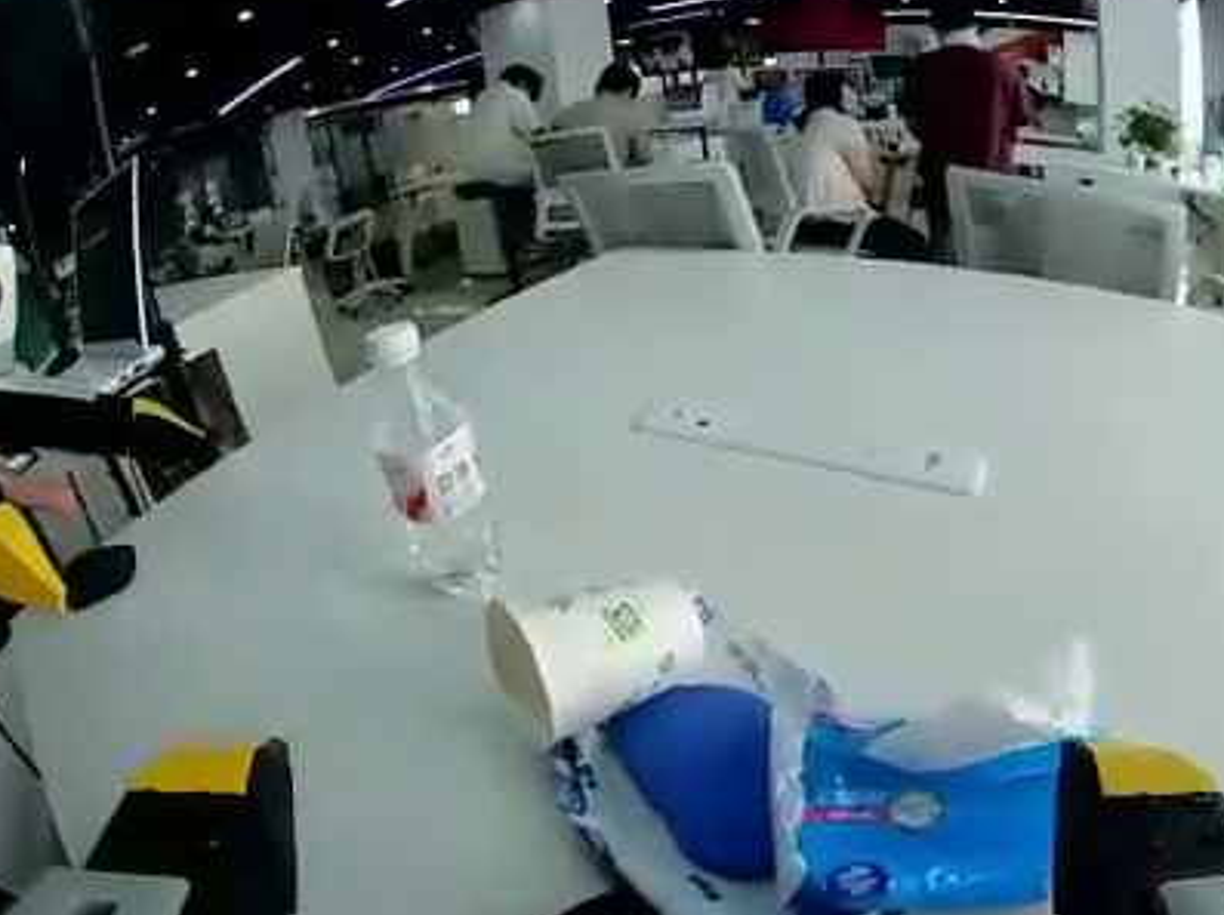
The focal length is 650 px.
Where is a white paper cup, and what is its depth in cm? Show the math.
Pixel: (587, 654)
Opposite edges: (589, 588), (607, 717)
Apparent size = √((607 - 589)² + (717 - 588)²) = 130 px
True size ≈ 5.7 cm
Distance = focal length · true size / apparent size = 650 · 5.7 / 130 = 28.5 cm
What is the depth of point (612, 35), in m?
4.953
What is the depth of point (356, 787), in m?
0.285
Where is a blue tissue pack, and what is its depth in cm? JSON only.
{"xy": [895, 839], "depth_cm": 18.9}
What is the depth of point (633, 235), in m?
1.234
